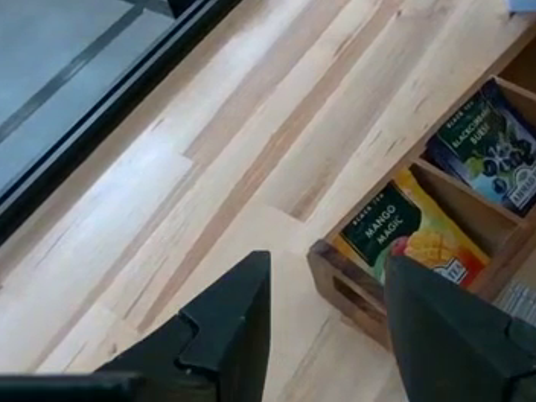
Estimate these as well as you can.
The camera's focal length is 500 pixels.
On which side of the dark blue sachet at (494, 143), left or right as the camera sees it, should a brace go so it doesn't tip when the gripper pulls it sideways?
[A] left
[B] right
A
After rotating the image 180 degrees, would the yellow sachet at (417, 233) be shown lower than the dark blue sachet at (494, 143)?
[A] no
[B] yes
A
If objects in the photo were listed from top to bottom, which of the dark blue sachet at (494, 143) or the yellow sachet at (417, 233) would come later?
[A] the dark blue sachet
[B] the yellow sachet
B
